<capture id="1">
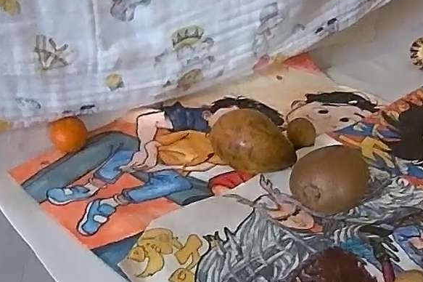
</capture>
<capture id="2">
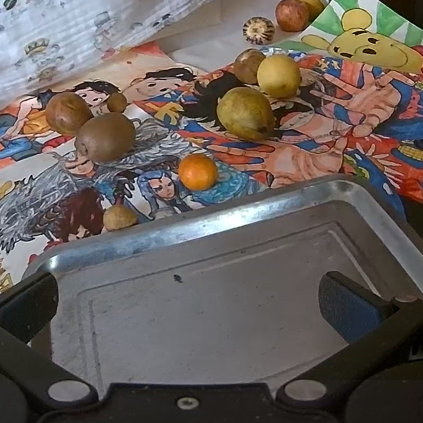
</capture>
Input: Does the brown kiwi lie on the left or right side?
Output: left
